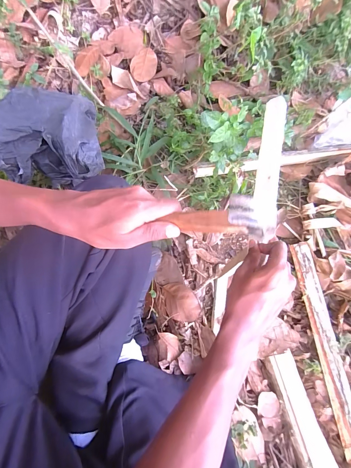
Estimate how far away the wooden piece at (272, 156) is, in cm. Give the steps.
Endpoints: (278, 96), (266, 211)
Actual size ≈ 19.1 cm
Apparent size = √((278 - 266)² + (211 - 96)²) = 116 px
Focal length ≈ 260 px
Depth = focal length · actual size / apparent size = 260 · 19.1 / 116 = 42.8 cm
